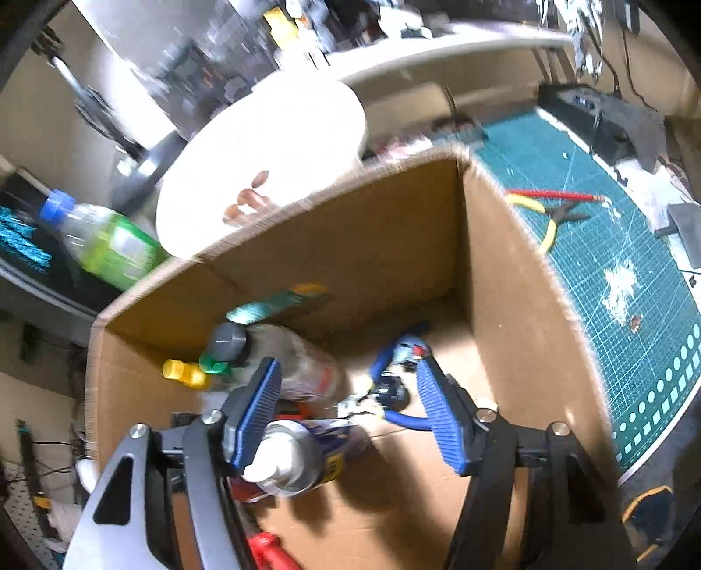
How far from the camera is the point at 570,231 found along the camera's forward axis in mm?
209

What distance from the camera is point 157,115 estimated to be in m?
0.21

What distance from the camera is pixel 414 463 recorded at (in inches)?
7.26

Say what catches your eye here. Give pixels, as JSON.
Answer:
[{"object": "open cardboard box", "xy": [504, 281]}, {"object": "white-capped spray can", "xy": [289, 461]}, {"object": "green bottle", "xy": [110, 241]}]

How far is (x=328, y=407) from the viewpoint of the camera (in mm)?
213

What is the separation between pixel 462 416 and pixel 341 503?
19.2cm

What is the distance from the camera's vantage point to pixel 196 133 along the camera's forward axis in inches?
9.42

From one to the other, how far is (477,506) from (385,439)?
17.2 centimetres

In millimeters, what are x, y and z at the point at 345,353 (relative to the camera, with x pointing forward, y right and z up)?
(231, -4, -51)

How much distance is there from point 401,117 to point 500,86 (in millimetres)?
203

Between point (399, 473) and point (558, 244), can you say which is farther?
point (558, 244)

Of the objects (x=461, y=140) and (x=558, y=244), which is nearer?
(x=558, y=244)

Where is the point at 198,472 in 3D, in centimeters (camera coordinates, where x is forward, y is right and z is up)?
(4.8, -3.7, -4.4)

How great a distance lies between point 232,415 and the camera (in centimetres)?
7.2

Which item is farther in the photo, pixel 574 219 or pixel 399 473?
pixel 574 219

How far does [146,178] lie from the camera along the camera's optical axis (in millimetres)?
239

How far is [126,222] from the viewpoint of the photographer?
0.608ft

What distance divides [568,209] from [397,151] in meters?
0.22
